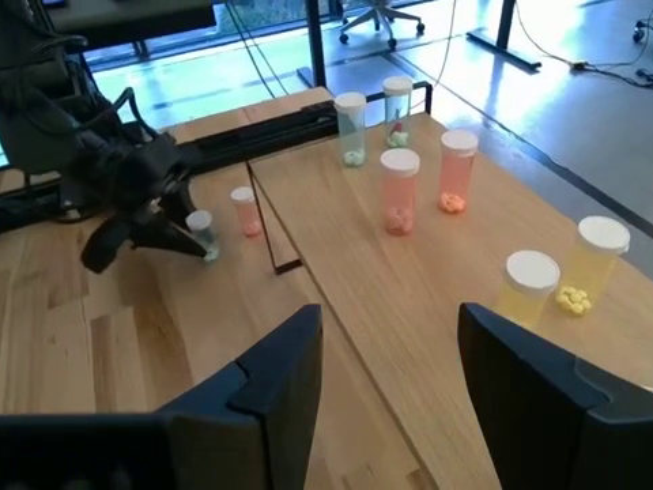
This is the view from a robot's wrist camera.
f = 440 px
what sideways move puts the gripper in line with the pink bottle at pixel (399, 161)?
Right by 0.018 m
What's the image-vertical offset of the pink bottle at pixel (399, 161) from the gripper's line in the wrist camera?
Up by 0.004 m
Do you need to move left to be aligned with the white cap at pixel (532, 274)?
No
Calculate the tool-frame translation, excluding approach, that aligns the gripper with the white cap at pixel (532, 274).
Right by 0.077 m; down by 0.035 m
